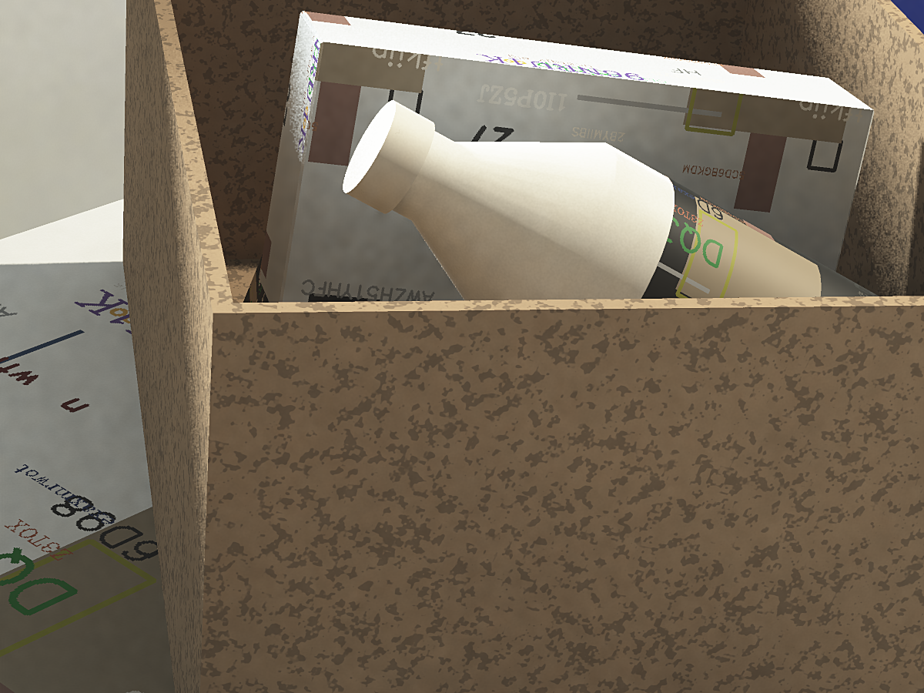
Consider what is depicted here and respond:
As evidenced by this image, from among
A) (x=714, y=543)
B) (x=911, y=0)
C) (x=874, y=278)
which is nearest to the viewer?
(x=714, y=543)

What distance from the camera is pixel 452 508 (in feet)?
2.050

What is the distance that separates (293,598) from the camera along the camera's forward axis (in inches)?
24.78

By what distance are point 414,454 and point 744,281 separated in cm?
12.5

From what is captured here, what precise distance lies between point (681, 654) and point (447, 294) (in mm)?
154

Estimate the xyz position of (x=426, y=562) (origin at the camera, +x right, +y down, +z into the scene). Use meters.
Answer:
(-0.010, 0.057, 0.632)

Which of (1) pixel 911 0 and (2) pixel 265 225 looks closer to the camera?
(2) pixel 265 225

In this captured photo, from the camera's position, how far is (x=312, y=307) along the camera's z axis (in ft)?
1.943

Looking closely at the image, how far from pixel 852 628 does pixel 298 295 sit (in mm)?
202

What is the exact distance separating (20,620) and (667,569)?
0.228 m

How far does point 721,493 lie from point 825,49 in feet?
0.992

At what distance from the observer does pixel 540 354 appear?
608 millimetres

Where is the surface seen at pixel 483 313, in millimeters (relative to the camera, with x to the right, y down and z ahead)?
(5, -8, 599)

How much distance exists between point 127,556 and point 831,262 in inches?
9.99

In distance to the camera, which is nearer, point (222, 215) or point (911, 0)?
point (222, 215)

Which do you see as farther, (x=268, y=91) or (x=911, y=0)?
(x=911, y=0)

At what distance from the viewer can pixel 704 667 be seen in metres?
0.665

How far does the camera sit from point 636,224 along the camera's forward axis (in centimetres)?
67.3

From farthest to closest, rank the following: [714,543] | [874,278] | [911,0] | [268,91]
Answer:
[911,0] > [268,91] > [874,278] > [714,543]

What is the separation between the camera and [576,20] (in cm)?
97.2

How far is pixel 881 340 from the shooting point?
0.624 metres

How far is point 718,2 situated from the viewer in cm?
98.0

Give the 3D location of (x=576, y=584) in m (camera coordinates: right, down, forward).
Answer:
(0.031, 0.064, 0.644)
